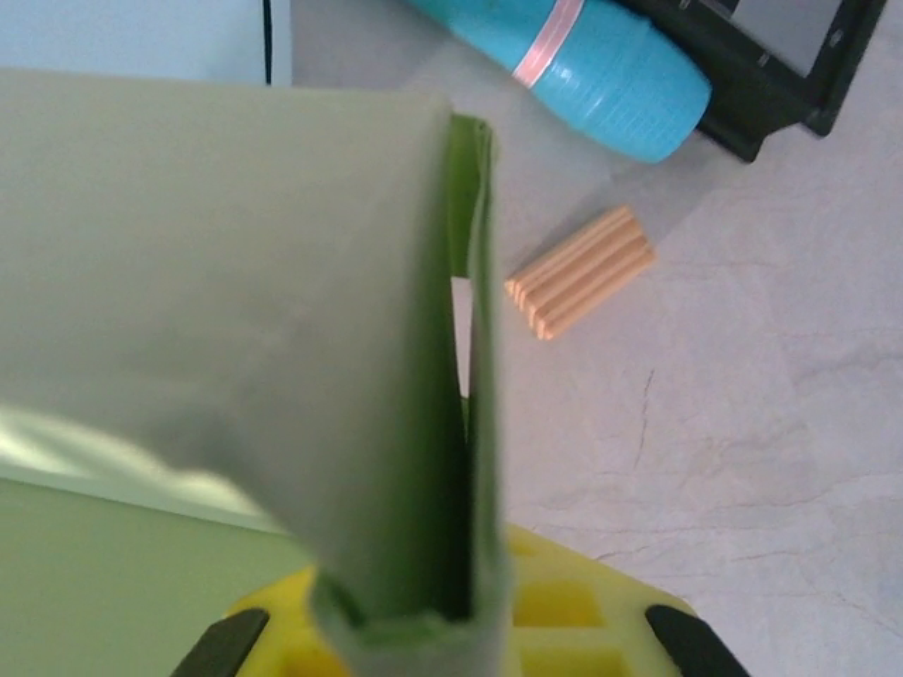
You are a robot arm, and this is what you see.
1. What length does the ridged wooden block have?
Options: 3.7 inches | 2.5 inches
2.5 inches
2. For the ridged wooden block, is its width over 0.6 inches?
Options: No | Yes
Yes
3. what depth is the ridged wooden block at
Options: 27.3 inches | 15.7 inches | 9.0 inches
9.0 inches
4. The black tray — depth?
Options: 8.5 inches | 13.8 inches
8.5 inches
